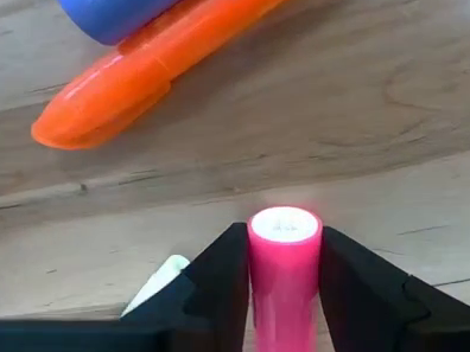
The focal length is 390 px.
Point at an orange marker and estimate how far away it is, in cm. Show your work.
Position in the image: (118, 89)
Opposite edges: (159, 16), (195, 63)
Size in pixels = √((195 − 159)² + (63 − 16)²) = 59 px
Real size ≈ 1.1 cm
Depth = focal length × real size / size in pixels = 390 × 1.1 / 59 = 7.3 cm
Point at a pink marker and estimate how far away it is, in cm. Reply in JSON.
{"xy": [284, 226], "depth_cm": 9.2}
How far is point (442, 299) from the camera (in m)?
0.066
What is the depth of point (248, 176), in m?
0.097
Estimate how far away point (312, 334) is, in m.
0.107
